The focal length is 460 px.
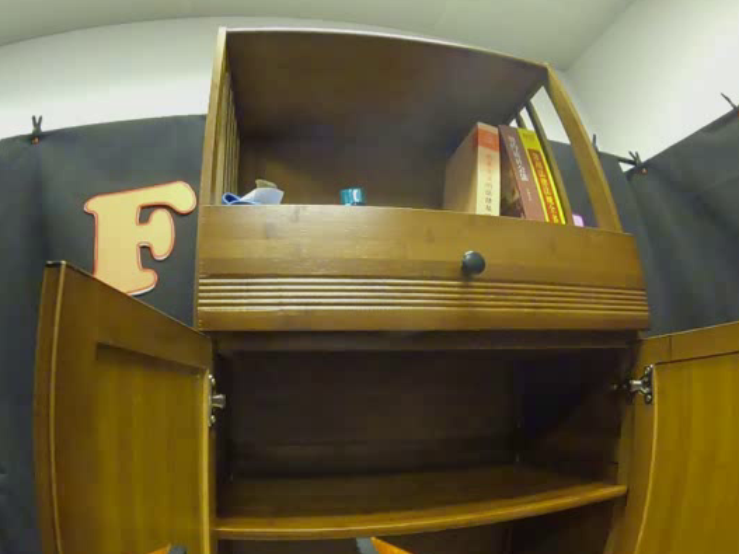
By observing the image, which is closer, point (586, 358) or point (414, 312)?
point (414, 312)

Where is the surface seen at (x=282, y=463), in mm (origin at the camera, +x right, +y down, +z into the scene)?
(-140, 362, 696)

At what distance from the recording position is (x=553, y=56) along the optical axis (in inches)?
86.13

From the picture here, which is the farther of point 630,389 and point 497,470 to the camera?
point 497,470

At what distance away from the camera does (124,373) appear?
220mm

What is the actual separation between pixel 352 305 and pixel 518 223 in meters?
0.245

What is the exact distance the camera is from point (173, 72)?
1583mm

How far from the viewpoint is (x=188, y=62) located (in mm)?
1612

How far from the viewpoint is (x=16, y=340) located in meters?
0.777

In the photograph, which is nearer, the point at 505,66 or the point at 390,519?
the point at 390,519

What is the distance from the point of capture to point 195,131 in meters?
1.111

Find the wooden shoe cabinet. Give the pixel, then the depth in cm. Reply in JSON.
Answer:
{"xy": [421, 268], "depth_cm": 48.2}

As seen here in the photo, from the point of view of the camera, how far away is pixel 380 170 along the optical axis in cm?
95.0

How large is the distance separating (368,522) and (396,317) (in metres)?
0.254

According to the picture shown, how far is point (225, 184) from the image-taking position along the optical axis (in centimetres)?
62.1

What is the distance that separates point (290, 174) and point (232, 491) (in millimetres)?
692

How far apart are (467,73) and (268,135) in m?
0.434

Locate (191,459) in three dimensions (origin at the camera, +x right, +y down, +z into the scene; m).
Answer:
(-0.156, 0.186, 0.348)
